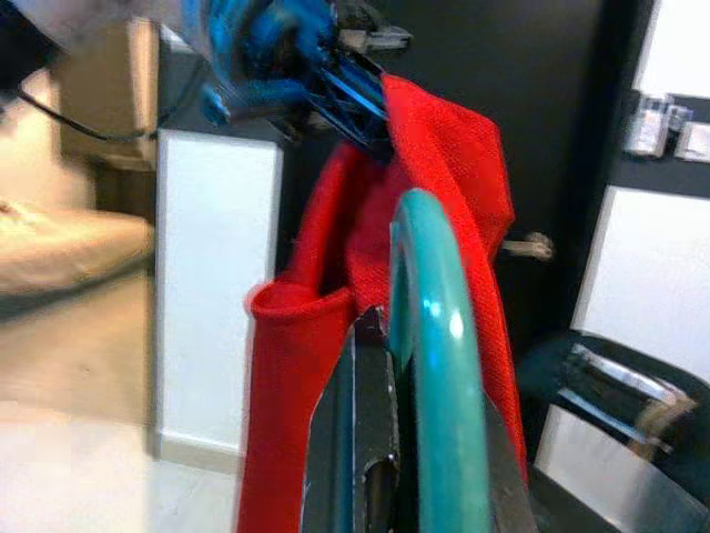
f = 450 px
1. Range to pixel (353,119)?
Close to 18.8 cm.
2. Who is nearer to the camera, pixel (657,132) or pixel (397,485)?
Pixel (397,485) is nearer.
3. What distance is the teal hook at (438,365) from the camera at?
5.9 cm.
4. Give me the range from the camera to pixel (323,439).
Maybe 7.0 cm.
